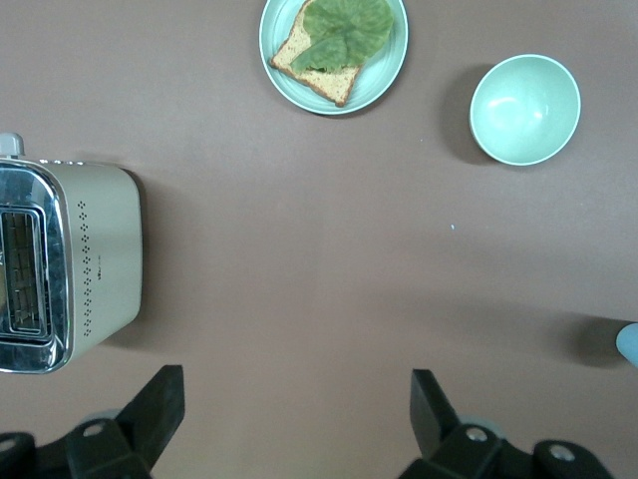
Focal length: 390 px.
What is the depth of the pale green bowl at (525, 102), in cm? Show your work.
Physical size ≈ 13.6 cm
Edge pixels: (488, 72), (563, 147)
Size in pixels = sqrt((563 - 488)^2 + (147 - 72)^2) = 106 px
Depth = focal length * physical size / size in pixels = 390 * 13.6 / 106 = 50.0 cm
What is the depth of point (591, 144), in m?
0.533
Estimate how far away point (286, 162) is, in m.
0.567
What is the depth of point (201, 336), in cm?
62.4
